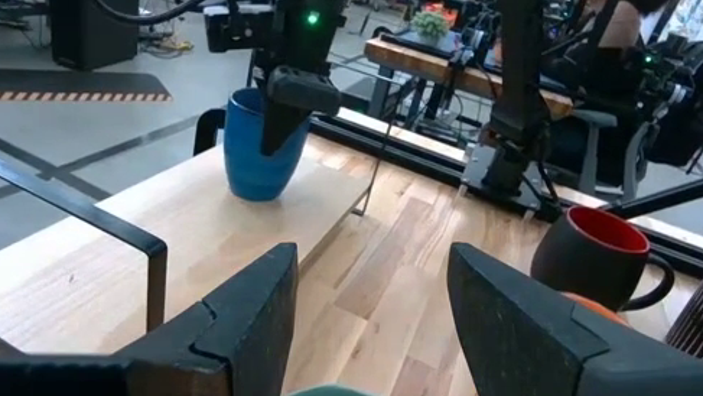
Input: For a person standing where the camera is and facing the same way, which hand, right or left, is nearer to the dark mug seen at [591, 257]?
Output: right
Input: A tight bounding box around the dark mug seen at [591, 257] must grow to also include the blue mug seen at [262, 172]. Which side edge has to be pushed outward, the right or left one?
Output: left
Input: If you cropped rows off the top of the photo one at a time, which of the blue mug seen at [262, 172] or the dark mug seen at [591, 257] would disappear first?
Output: the blue mug
